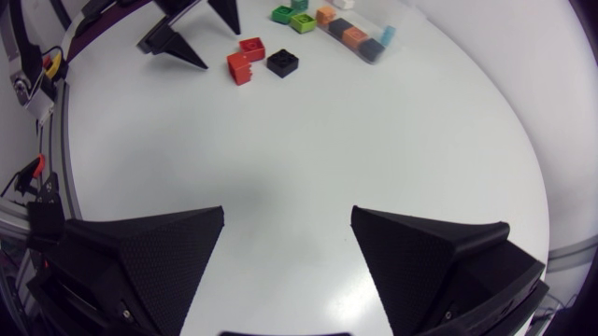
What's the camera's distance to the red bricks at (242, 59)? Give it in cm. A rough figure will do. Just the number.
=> 24
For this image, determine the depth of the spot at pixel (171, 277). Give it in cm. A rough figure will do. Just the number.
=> 5
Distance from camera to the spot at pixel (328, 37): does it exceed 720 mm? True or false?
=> False
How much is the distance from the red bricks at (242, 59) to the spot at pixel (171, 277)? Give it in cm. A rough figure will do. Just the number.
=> 25
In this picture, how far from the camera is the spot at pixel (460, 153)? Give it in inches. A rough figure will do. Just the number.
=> 10
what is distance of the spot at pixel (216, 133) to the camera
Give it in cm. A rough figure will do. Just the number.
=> 24
